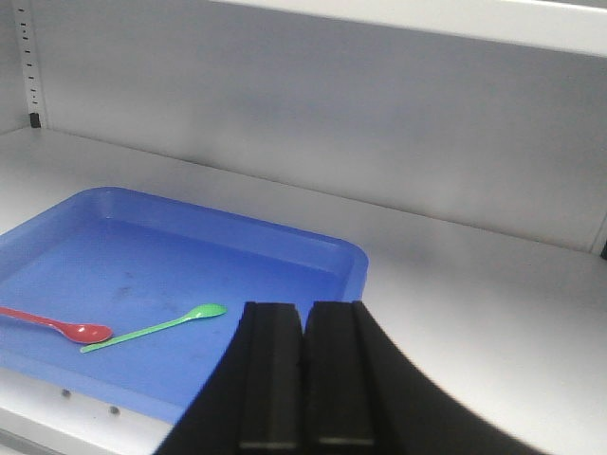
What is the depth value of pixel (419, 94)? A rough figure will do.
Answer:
594 millimetres
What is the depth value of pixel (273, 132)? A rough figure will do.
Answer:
676 millimetres
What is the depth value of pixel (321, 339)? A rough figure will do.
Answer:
96 millimetres
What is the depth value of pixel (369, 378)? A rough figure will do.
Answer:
85 millimetres
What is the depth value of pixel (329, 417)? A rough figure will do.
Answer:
74 millimetres
